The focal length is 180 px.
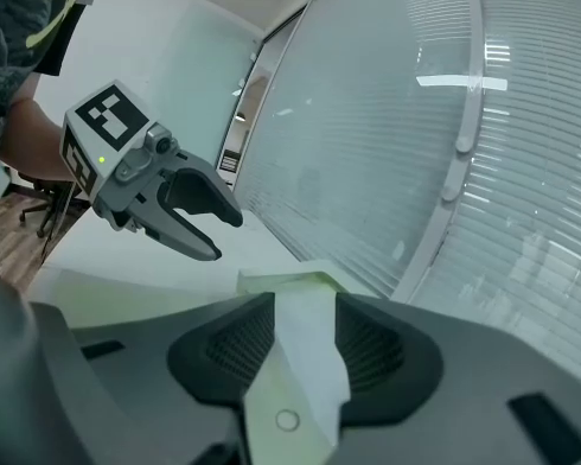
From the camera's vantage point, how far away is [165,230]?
0.143 metres

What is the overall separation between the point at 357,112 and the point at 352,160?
0.148 meters

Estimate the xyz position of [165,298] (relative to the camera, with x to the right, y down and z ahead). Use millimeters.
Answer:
(-194, 107, 249)

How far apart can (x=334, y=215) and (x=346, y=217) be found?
0.039m

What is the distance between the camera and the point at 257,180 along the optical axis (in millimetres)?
851

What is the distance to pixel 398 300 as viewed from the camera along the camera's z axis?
28.3 cm

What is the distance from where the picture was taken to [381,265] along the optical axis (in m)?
0.337

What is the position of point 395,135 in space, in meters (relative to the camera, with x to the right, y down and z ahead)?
(0.232, -0.208, 0.320)

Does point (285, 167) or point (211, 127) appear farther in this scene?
point (211, 127)

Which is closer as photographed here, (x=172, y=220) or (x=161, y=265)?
(x=172, y=220)

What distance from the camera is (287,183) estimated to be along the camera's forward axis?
2.105 ft

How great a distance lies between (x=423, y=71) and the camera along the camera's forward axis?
0.243m

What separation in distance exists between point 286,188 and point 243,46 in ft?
5.726

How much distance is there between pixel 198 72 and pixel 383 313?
6.757 ft

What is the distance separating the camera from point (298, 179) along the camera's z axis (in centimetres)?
59.2

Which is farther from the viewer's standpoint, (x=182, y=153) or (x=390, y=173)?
(x=390, y=173)

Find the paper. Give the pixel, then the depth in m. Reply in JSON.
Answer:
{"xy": [311, 338], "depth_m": 0.241}

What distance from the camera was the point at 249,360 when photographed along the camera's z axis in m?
0.086
